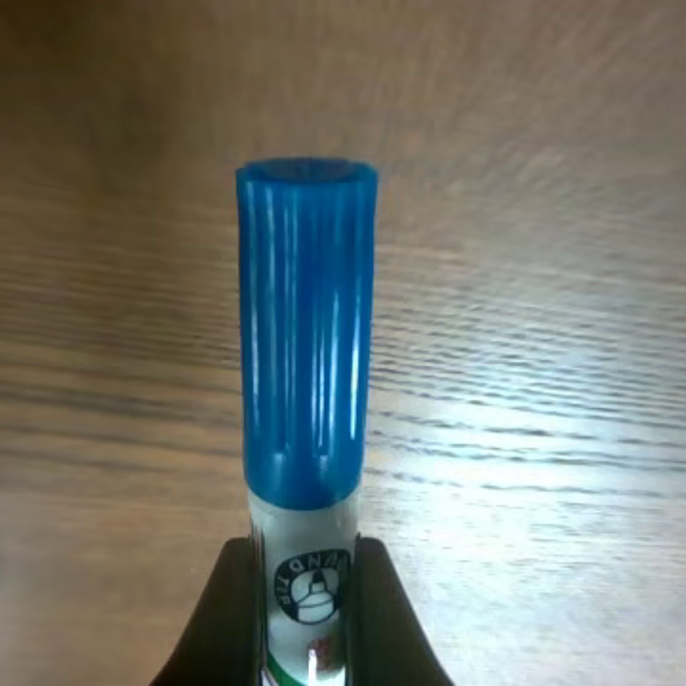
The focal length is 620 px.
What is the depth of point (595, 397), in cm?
17.3
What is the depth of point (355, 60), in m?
0.131
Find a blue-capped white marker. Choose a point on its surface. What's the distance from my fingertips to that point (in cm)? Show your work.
Where the fingertips would meet: at (305, 567), depth ≈ 9.5 cm
Blue-capped white marker: at (305, 197), depth ≈ 6.2 cm
Forward = object depth − fingertip depth = 6.2 − 9.5 = -3.3 cm
Right of the fingertips ≈ 0.0 cm
Down from the fingertips ≈ -4.9 cm
Total distance = √(forward² + right² + down²) = √((-3.3)² + 0.0² + (-4.9)²) = 5.9 cm
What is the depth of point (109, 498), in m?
0.183
